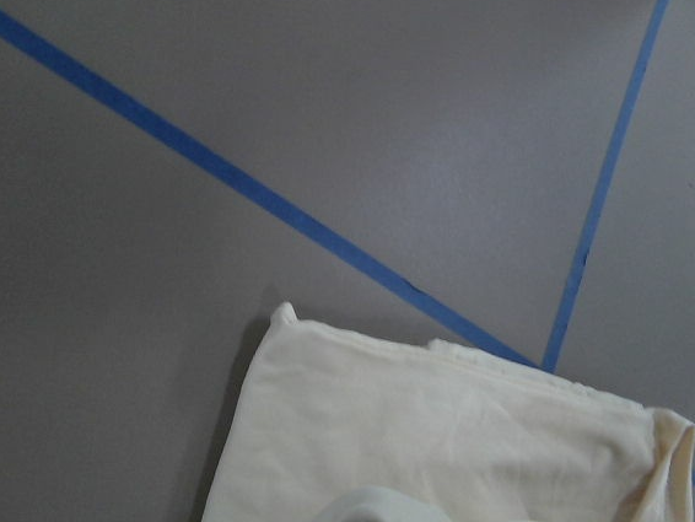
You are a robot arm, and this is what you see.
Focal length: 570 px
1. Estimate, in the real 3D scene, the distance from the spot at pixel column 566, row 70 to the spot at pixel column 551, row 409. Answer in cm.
21.9 centimetres
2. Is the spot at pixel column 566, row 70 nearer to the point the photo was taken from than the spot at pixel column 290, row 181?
Nope
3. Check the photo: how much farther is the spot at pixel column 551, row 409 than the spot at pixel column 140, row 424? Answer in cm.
6.7 centimetres
